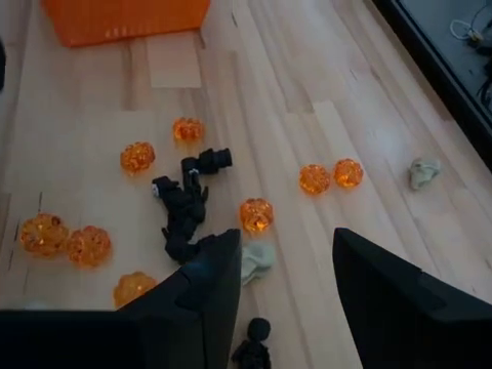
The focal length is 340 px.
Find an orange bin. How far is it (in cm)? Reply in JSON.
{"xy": [92, 22], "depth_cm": 26.2}
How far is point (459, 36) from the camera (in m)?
2.290
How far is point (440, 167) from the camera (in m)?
0.271
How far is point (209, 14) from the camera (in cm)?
34.2
